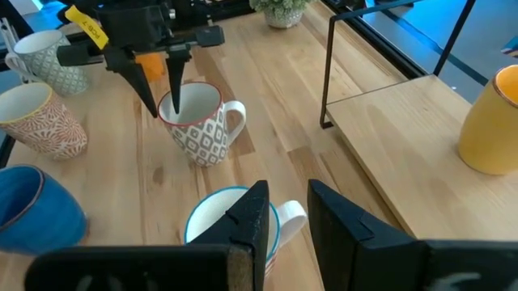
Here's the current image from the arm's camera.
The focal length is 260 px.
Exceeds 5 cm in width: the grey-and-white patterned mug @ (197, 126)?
Yes.
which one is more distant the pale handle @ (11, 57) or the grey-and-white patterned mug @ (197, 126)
The pale handle, it's more distant.
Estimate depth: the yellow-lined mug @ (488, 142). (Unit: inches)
Somewhere near 10.9 in.
